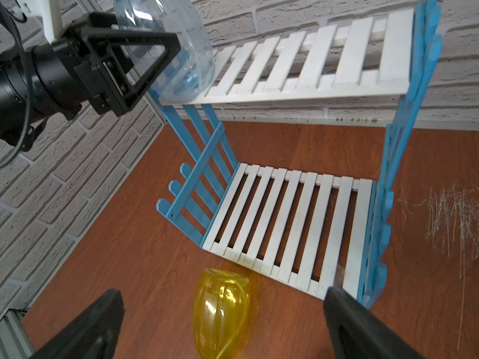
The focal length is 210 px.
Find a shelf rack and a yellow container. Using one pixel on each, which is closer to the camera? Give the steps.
Shelf rack: pixel (294, 223), depth ≈ 39.9 cm
Yellow container: pixel (221, 322), depth ≈ 30.5 cm
Depths: 30.5 < 39.9
Answer: yellow container
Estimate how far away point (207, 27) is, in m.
0.51
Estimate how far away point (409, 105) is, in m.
0.17
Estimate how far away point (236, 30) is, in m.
0.49
